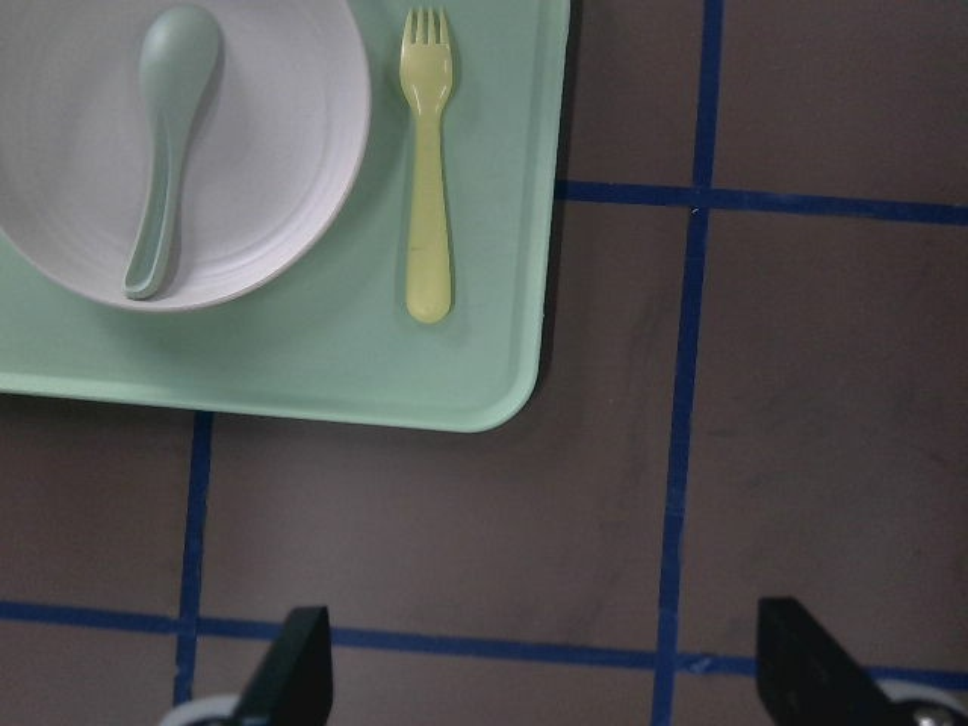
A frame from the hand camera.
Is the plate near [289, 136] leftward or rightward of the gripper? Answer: left
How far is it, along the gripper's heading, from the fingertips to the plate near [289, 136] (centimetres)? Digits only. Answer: 20.4
